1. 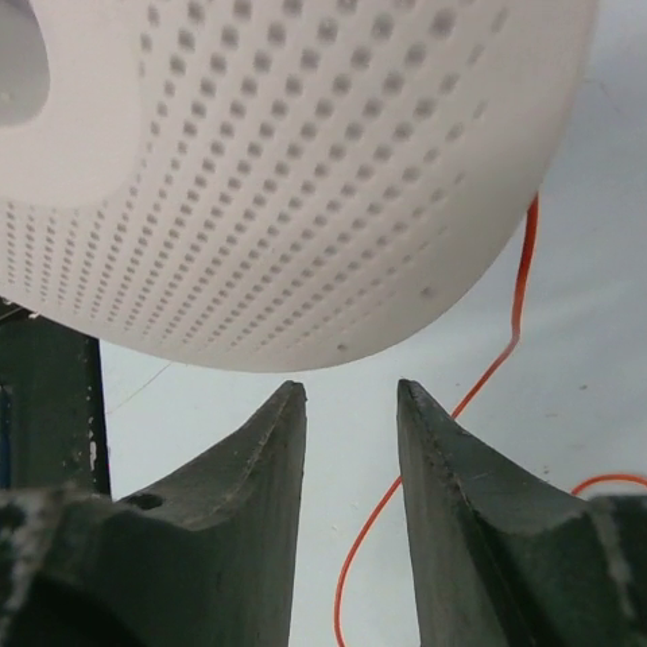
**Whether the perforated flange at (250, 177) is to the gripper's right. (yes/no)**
No.

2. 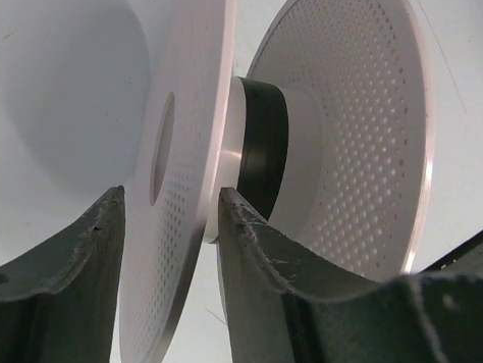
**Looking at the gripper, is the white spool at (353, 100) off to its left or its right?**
Right.

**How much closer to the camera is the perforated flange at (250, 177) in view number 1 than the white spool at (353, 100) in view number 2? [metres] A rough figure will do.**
0.07 metres.

